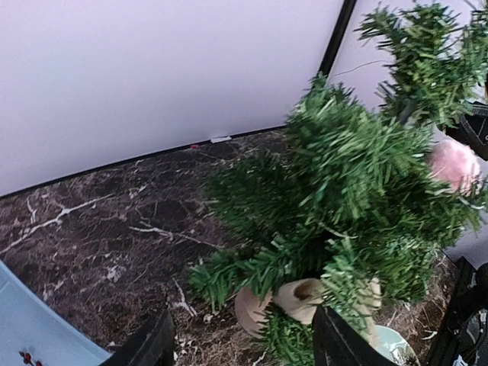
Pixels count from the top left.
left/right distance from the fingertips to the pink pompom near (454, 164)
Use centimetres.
Right: 16.3 cm.
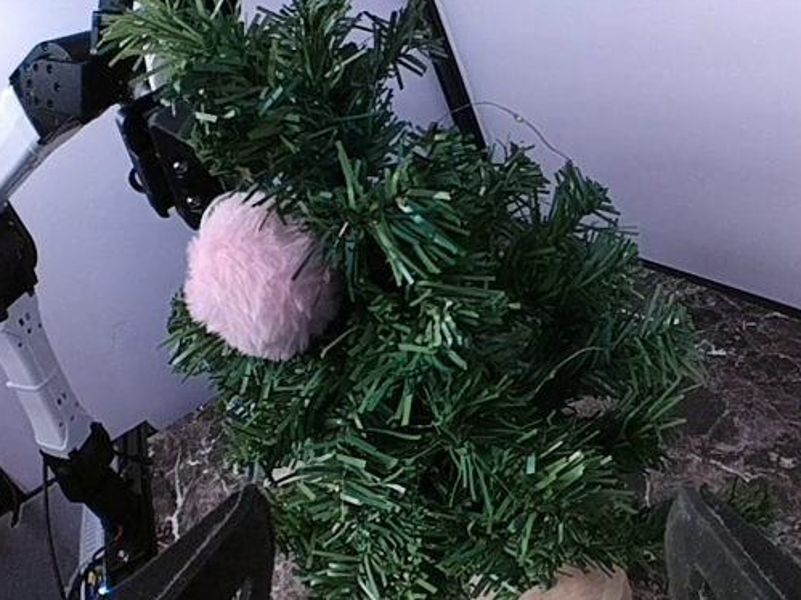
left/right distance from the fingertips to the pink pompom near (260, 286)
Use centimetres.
Left: 6.5 cm.
